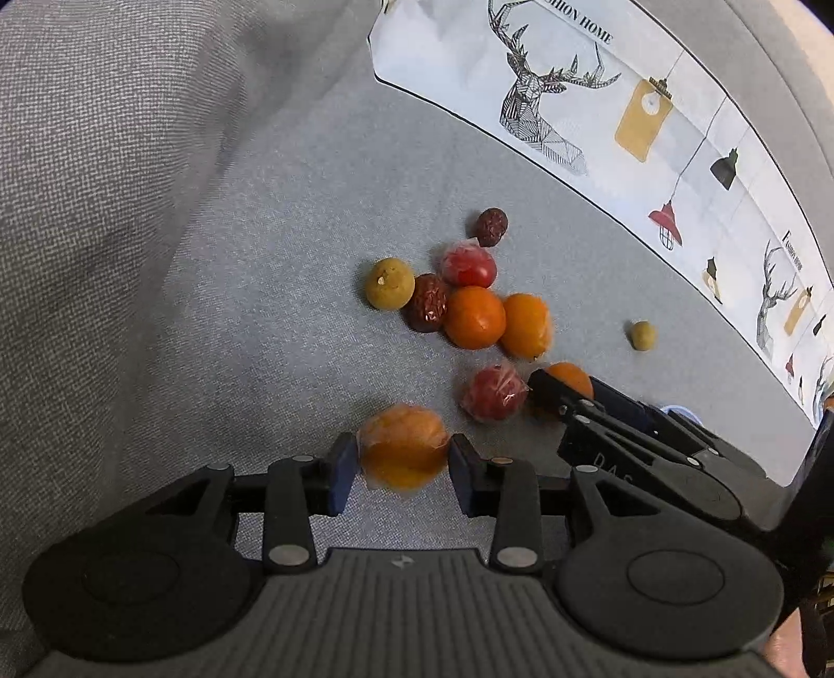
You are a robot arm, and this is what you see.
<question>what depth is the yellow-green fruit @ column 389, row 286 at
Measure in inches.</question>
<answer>Close to 8 in.</answer>
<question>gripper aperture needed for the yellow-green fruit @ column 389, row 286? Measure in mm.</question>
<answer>Somewhere near 25 mm.</answer>
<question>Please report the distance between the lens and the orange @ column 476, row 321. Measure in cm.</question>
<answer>Approximately 21 cm.</answer>
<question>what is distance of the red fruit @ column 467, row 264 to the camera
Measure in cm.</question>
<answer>22 cm.</answer>
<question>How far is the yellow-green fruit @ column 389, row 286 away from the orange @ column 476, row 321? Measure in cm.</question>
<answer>They're about 5 cm apart.</answer>
